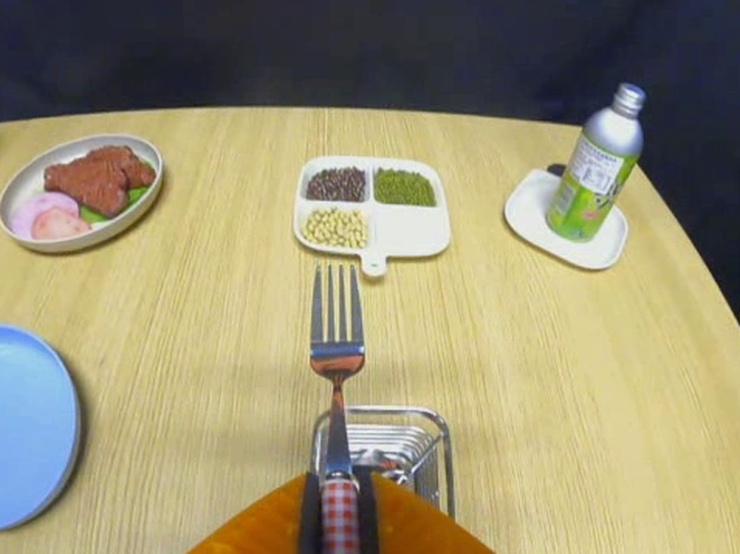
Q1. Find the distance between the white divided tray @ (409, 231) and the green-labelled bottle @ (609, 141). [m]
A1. around 0.216 m

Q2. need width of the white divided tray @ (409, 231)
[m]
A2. around 0.157 m

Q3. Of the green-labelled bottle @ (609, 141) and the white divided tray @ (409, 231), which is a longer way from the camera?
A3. the white divided tray

